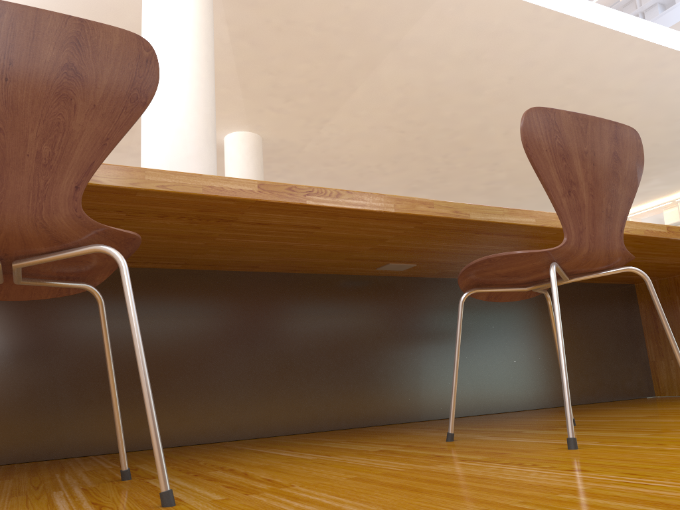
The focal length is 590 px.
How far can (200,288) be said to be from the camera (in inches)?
76.8

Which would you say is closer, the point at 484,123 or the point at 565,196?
the point at 565,196

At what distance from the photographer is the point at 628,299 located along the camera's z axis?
2.94 m

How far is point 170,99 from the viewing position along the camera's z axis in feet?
10.8

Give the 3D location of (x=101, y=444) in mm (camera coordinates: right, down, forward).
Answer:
(-693, 550, 1709)

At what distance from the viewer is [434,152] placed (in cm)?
737

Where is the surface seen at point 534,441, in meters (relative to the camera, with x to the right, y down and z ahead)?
(0.41, 0.39, 1.23)

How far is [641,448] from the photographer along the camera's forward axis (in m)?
1.01

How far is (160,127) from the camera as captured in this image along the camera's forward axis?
3274 mm

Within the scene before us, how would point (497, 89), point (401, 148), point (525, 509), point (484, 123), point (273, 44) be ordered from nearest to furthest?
point (525, 509) < point (273, 44) < point (497, 89) < point (484, 123) < point (401, 148)

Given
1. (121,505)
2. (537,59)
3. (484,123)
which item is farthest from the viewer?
(484,123)

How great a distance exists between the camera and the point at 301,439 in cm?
177

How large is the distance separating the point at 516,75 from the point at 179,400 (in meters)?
5.05

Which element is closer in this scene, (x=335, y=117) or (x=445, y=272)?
(x=445, y=272)

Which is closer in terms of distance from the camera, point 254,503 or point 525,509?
point 525,509

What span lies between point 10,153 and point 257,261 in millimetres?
1129

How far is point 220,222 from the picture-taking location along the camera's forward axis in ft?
4.78

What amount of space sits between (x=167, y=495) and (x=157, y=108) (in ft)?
9.50

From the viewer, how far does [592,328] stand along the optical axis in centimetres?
277

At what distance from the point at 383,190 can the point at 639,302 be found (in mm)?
5708

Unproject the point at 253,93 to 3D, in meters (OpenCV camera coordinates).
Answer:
(-0.85, -1.58, 5.77)

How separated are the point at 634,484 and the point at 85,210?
1.15m

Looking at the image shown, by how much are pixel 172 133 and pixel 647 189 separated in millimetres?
7814
